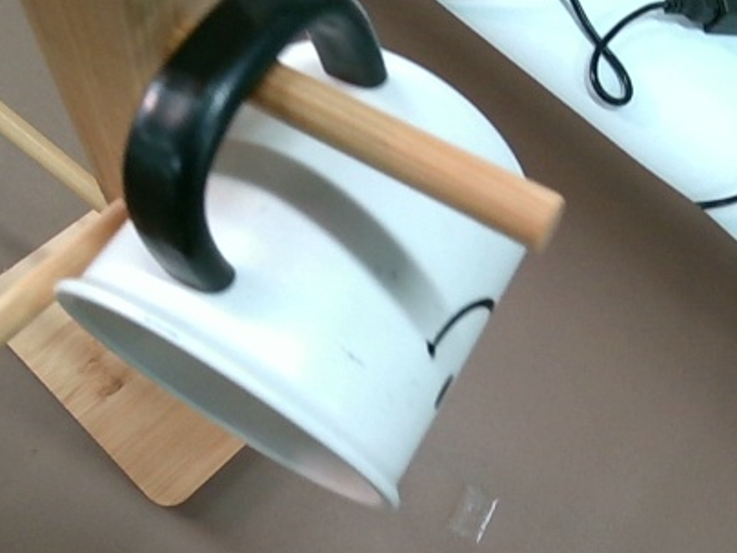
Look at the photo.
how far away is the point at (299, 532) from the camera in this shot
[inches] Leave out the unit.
15.7
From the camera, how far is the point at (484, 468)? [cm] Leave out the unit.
43.2
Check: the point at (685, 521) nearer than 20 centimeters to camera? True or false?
false
